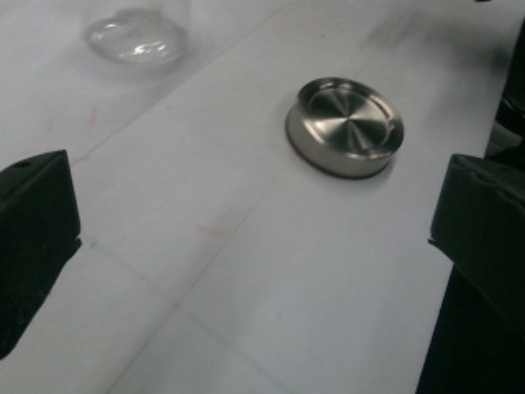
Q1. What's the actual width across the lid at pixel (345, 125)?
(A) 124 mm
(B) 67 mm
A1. B

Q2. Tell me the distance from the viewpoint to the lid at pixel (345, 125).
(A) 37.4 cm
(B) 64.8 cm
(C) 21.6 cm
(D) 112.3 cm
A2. C

